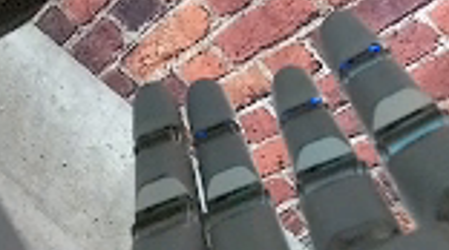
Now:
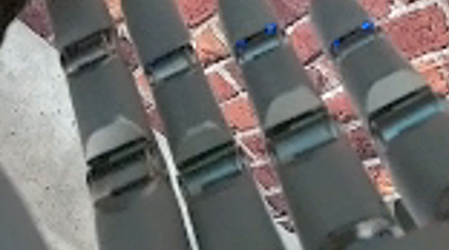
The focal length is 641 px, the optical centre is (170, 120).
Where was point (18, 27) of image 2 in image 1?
[68, 62]
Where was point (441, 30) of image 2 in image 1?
out of view
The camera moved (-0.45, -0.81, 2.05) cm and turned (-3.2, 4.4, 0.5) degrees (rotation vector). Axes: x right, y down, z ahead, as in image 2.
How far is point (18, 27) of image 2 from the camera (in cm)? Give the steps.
In image 1: (68, 62)
Lens distortion: small, but non-square pixels can throw off triangulation
Depth by eye ≈ 108.4 cm
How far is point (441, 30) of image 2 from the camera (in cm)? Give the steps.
In image 1: out of view, so can't triangulate
Depth by eye ≈ 82.2 cm
